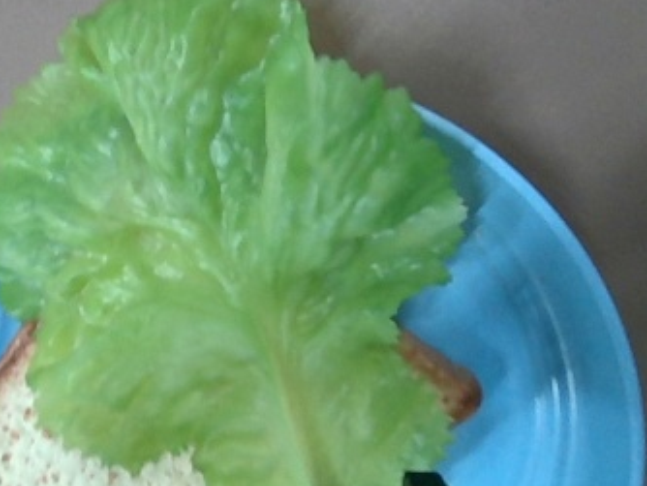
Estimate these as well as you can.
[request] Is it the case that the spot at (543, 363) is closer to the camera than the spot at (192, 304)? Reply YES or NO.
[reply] NO
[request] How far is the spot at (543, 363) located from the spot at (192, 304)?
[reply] 10.0 centimetres
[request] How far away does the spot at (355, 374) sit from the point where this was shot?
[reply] 16.2 centimetres
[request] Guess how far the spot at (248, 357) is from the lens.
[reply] 15.6 centimetres
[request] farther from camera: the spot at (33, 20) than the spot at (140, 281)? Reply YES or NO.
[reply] YES
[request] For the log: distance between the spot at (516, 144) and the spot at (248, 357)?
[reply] 9.8 centimetres
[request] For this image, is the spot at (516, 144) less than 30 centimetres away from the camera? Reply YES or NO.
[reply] YES
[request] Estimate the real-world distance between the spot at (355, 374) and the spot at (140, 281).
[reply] 5.0 centimetres
